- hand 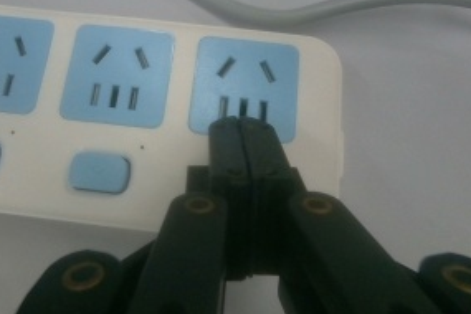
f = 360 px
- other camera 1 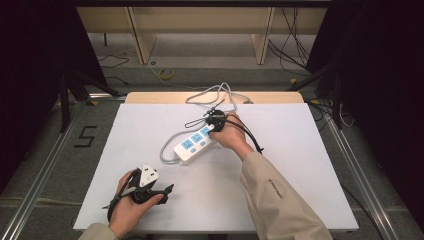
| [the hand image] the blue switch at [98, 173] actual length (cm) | 1.9 |
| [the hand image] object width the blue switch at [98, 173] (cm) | 1.2 |
